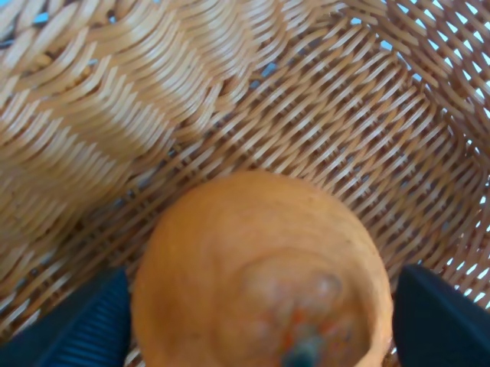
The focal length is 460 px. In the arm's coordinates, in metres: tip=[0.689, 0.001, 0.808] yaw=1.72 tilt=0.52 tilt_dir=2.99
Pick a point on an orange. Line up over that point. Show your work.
Orange: pixel (260, 267)
Going straight down, the gripper lands at: (261, 299)
Error right in the picture ≈ -0.004 m
Error up in the picture ≈ 0.010 m
Picture right, in the arm's axes = (cos(yaw), sin(yaw)) = (cos(1.72), sin(1.72)) = (-0.149, 0.989)
Picture up, in the arm's axes = (-sin(yaw), cos(yaw)) = (-0.989, -0.149)
Move = error right × picture right + error up × picture up = -0.004 × (-0.149, 0.989) + 0.010 × (-0.989, -0.149) = (-0.009, -0.005) m
Target = tip + move = (0.689, 0.001) + (-0.009, -0.005) = (0.680, -0.004) m
Distance to move = √((-0.009)² + (-0.005)²) = 0.010 m
Lined up before the move (within 0.02 m)? 0.010 < 0.02, so yes
